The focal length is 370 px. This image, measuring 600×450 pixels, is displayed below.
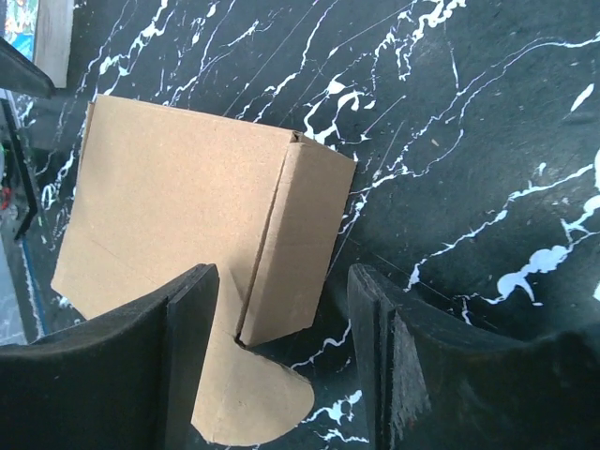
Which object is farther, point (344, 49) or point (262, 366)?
point (344, 49)

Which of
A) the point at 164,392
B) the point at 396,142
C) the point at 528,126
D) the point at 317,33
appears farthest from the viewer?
the point at 317,33

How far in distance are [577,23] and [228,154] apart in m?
0.14

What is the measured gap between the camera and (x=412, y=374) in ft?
0.24

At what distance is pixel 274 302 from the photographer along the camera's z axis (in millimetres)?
164

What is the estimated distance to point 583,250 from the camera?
13.3 centimetres

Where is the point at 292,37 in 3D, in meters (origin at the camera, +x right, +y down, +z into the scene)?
(-0.005, -0.111, 0.213)

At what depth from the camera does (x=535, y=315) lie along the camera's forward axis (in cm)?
14.2

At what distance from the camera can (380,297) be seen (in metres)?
0.10

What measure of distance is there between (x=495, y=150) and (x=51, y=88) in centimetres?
25.9

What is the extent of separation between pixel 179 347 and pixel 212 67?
8.21 inches

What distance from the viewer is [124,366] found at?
7.3 cm

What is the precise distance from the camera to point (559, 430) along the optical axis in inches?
1.45

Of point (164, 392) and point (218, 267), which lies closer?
point (164, 392)

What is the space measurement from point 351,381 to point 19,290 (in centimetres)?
46.1

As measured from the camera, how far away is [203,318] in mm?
131

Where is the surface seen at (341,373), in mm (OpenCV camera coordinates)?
(21, 75, 190)

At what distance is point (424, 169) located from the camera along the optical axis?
0.17 metres

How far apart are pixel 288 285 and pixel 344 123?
8.9 centimetres

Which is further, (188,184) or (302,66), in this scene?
(302,66)

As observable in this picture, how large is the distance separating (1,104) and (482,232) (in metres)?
0.60

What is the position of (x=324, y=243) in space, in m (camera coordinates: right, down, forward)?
(0.012, 0.007, 0.185)

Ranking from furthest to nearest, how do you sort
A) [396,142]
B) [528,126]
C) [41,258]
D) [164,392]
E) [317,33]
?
[41,258] > [317,33] > [396,142] > [528,126] > [164,392]
